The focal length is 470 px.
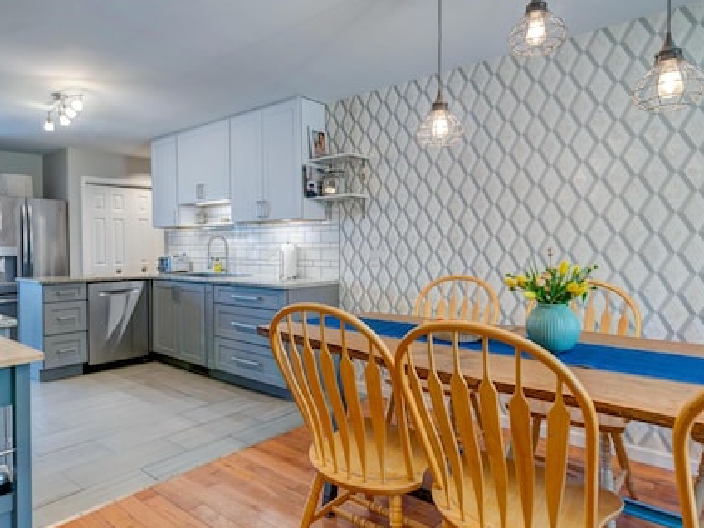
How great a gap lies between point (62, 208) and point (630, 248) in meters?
5.58

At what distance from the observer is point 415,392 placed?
136cm

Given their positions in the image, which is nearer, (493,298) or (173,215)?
(493,298)

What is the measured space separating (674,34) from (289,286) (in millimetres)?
2681

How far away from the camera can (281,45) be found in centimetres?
276

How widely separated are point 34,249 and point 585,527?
5.72 meters

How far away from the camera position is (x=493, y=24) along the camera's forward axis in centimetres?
259

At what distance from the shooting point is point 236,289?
378 cm

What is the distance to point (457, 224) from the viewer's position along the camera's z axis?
3271 millimetres

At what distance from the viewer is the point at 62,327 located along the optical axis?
3989 millimetres

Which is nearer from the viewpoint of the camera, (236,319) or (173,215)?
(236,319)

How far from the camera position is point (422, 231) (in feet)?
11.3

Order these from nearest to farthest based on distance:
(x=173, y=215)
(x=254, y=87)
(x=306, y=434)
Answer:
(x=306, y=434)
(x=254, y=87)
(x=173, y=215)

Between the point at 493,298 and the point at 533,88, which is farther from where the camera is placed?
the point at 533,88

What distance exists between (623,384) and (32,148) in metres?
6.28

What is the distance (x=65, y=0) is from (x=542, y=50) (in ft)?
7.03

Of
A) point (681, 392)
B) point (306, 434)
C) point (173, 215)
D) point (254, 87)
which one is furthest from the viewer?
point (173, 215)

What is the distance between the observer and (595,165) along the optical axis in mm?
2789

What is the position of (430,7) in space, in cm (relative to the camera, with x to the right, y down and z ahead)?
(39, -129, 238)

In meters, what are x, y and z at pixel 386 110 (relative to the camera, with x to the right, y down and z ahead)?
(0.25, -1.18, 3.62)

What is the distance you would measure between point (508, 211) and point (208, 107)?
8.47 feet

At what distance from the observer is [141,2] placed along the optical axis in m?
2.19

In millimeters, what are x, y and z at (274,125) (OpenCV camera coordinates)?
(-657, -1163, 3893)
